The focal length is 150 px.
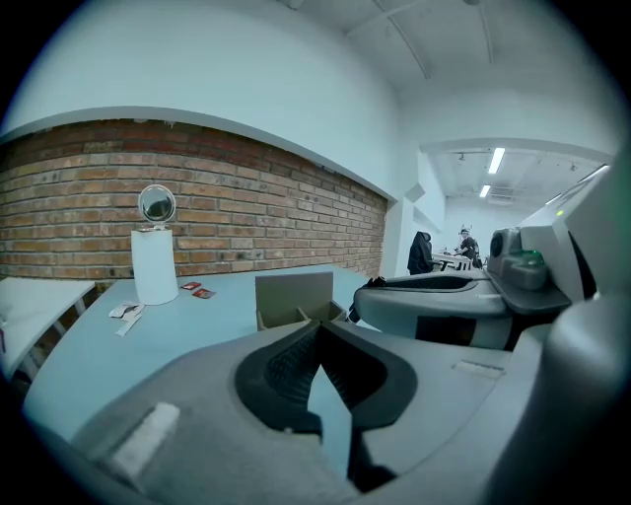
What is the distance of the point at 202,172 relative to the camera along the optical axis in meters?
0.49

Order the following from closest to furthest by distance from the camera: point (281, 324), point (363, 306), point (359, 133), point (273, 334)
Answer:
point (273, 334), point (363, 306), point (281, 324), point (359, 133)

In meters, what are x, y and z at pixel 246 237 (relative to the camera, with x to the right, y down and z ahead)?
(-0.336, -0.068, 0.674)

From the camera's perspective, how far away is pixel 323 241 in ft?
3.28

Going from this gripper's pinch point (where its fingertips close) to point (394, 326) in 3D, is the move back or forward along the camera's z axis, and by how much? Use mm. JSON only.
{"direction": "back", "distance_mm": 30}

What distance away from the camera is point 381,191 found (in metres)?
1.23

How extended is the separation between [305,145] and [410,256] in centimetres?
208.5

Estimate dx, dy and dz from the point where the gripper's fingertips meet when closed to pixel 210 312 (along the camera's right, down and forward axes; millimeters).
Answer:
(-295, 111, 225)

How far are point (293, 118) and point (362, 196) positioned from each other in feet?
2.69

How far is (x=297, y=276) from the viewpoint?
262mm

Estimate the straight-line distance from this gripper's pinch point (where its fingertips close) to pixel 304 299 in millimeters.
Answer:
168

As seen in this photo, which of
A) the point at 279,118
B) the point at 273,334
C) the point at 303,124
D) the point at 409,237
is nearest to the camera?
the point at 273,334

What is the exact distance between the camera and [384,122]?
1.11 metres

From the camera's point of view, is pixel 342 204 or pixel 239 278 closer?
pixel 239 278

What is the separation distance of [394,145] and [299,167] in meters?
1.24

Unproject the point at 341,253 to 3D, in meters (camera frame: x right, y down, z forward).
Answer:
(0.191, 0.021, 1.137)

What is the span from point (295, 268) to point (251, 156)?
25.08 inches

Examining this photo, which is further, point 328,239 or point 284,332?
point 328,239

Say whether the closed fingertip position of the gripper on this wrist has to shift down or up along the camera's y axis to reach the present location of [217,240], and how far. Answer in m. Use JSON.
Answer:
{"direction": "up", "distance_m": 0.103}

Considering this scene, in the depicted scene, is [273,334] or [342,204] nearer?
[273,334]

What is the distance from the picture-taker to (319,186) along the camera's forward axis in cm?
90.4

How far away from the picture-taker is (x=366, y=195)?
48.63 inches

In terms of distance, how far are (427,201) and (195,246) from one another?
3290 millimetres

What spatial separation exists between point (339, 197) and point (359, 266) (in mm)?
642

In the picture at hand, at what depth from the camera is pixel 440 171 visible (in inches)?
117.72

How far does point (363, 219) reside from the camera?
4.130 ft

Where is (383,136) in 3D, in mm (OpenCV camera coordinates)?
(614, -1068, 1115)
